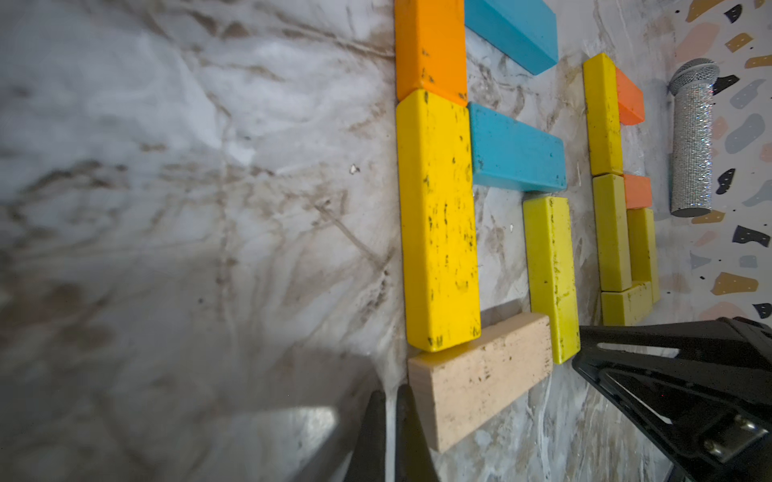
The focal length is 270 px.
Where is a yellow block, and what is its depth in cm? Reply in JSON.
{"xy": [432, 121], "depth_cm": 10.1}
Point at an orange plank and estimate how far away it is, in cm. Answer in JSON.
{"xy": [427, 21], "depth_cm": 10.3}
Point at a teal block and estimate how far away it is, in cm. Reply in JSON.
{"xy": [518, 156], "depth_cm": 13.6}
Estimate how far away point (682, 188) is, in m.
0.39
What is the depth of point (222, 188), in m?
0.07
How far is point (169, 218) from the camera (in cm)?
6.7
